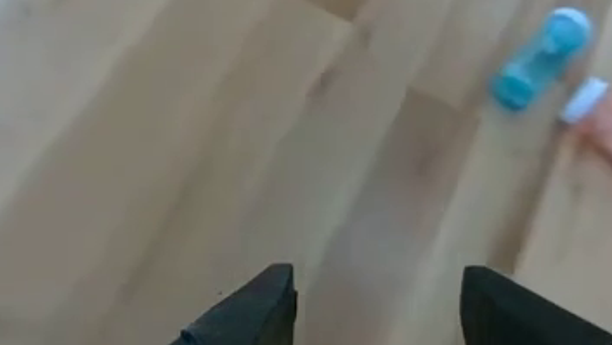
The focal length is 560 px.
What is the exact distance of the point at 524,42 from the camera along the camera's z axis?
12.68 inches

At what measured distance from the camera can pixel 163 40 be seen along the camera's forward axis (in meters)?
0.297

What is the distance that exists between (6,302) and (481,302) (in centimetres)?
21.8

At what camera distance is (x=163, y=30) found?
11.81 inches

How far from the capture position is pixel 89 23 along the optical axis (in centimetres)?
29.6

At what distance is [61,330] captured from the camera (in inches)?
9.44

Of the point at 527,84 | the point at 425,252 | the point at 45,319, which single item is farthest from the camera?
the point at 527,84

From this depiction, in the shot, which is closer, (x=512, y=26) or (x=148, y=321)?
(x=148, y=321)

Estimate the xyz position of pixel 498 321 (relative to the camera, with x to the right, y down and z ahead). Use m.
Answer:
(0.030, 0.023, 0.086)

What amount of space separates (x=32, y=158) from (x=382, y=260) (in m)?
0.170

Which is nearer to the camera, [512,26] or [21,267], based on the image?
[21,267]

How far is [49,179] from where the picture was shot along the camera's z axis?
0.865 feet

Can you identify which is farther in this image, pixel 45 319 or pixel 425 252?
pixel 425 252

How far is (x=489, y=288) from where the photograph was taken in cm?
9.1

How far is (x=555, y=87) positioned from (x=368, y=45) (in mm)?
109

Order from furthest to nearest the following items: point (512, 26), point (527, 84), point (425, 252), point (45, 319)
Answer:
point (512, 26), point (527, 84), point (425, 252), point (45, 319)

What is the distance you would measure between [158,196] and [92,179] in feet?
0.102

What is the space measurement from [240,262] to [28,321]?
91 mm

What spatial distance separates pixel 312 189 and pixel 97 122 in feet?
0.356

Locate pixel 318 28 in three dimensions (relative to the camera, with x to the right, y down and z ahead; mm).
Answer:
(7, -78, 310)

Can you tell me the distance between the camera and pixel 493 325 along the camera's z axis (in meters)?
0.088

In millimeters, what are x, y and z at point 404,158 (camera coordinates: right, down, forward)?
(51, -7, 286)

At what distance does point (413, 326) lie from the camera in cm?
25.5
